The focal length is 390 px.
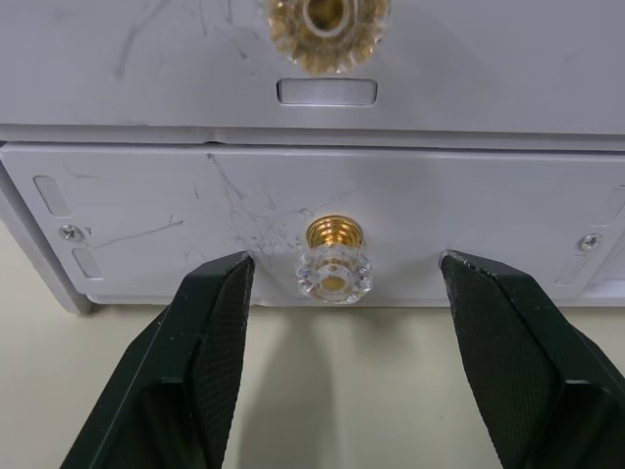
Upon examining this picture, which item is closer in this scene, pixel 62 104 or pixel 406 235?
pixel 62 104

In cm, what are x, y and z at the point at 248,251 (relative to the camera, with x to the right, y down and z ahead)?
(-1.7, 0.5, 10.3)

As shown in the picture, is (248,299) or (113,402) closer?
(113,402)

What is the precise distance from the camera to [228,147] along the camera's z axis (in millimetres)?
83

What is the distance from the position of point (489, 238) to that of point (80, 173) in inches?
3.93

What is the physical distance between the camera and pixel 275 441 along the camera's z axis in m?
0.095

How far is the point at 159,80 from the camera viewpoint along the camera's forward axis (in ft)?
0.239

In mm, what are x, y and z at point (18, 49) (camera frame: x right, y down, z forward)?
(-54, -34, 69)

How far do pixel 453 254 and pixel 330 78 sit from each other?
0.055 meters

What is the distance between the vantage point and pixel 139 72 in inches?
2.83

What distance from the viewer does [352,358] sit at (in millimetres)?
110

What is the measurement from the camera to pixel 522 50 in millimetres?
71

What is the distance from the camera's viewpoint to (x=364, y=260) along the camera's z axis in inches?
3.69

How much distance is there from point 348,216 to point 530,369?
0.050m

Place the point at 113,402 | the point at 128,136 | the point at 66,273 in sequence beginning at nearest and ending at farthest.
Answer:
the point at 113,402 < the point at 128,136 < the point at 66,273

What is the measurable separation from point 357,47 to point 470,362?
0.241 feet

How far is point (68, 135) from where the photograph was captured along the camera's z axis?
81 mm

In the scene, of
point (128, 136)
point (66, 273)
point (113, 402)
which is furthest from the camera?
point (66, 273)

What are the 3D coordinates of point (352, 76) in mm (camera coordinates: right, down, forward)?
(7, -29, 71)

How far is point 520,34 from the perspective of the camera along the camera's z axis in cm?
6.9

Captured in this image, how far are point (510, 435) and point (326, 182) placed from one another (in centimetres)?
6.1

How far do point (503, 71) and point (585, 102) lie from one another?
0.77 inches
